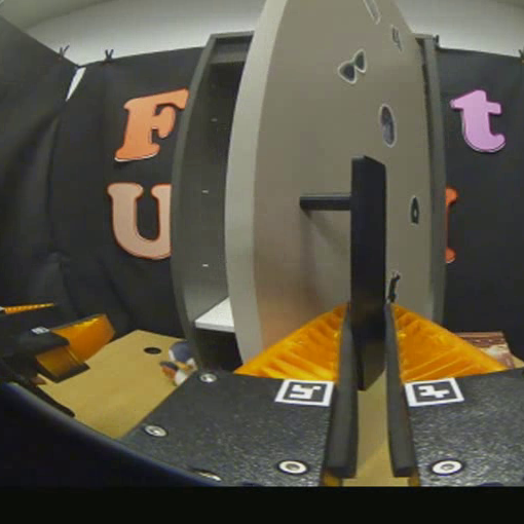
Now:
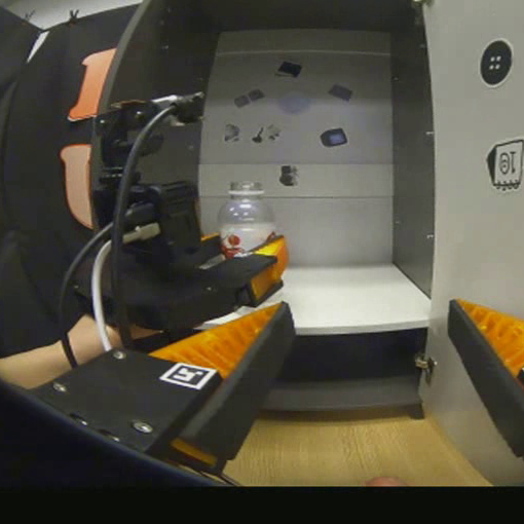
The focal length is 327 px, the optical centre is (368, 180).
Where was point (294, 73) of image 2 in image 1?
hidden
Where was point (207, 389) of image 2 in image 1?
on the gripper
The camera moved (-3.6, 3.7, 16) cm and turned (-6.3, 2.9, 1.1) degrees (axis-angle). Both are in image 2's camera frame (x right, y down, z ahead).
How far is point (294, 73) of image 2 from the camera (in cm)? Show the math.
Same point in image 1: hidden, so can't triangulate
Depth by eye ≈ 63.7 cm
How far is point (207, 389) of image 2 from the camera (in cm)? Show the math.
Same point in image 1: it moves with the camera, so can't triangulate
Depth by eye ≈ 6.5 cm
